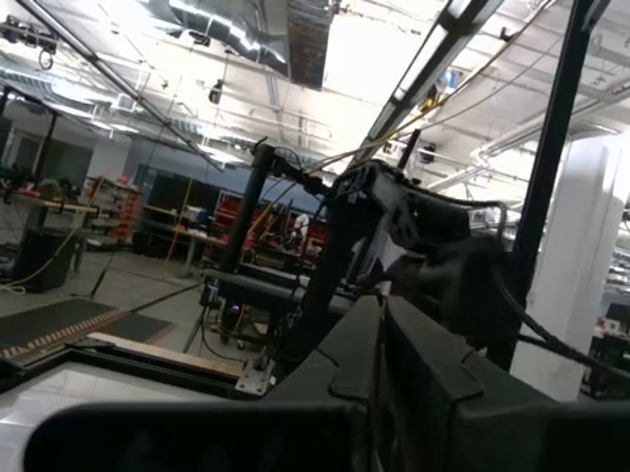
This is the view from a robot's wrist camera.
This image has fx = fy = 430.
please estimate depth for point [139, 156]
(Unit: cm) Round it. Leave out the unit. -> 547
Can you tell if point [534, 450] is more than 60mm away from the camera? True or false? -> False.
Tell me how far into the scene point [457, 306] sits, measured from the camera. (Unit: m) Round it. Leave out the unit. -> 0.33
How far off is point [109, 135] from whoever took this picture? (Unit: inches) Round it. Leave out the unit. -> 213
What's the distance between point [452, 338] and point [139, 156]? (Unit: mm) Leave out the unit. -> 5915
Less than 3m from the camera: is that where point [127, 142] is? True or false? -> False.
